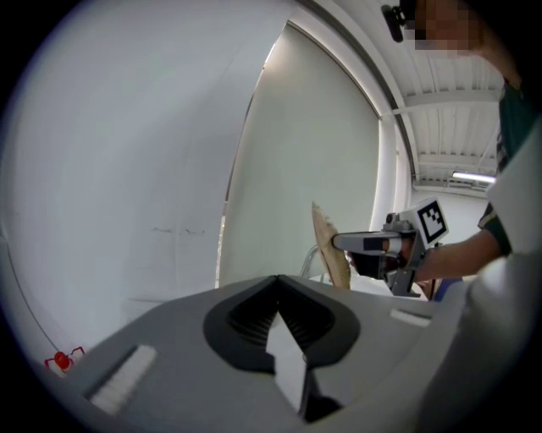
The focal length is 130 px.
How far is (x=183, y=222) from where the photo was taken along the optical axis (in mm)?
244

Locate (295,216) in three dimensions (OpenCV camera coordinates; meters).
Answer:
(0.111, 0.008, 0.606)

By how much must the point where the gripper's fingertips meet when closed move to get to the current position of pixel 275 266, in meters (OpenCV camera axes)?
(0.010, 0.196, 0.480)

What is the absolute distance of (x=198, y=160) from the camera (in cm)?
24.1

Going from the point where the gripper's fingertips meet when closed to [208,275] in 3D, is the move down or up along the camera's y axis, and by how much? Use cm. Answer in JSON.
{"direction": "down", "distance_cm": 9.8}

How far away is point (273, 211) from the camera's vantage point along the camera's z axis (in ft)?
1.773

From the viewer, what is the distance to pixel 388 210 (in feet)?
3.592

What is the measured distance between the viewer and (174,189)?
22.6cm

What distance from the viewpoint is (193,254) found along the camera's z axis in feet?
0.860

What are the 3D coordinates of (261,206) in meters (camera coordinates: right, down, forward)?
(-0.043, -0.035, 0.510)

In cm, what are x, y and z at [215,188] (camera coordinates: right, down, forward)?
(-12.6, -6.1, 26.8)

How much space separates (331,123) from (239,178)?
0.706m

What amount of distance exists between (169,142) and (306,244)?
0.699 meters

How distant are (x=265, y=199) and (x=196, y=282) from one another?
0.376 meters

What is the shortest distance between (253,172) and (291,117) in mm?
348

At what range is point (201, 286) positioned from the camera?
27.9cm

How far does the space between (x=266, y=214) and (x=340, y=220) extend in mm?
577

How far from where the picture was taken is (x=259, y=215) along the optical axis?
1.677 ft

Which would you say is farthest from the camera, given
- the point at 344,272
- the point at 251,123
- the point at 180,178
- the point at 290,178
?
the point at 290,178

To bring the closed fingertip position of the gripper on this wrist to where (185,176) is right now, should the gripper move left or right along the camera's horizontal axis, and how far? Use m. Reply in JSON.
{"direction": "left", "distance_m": 0.191}

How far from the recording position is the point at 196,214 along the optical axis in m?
0.256

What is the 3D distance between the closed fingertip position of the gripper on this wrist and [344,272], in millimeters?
147

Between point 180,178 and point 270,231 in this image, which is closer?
point 180,178

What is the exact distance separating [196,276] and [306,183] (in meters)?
0.588

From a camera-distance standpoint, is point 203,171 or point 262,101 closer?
point 203,171

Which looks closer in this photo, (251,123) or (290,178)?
(251,123)

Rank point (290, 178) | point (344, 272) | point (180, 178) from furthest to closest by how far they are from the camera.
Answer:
1. point (290, 178)
2. point (180, 178)
3. point (344, 272)
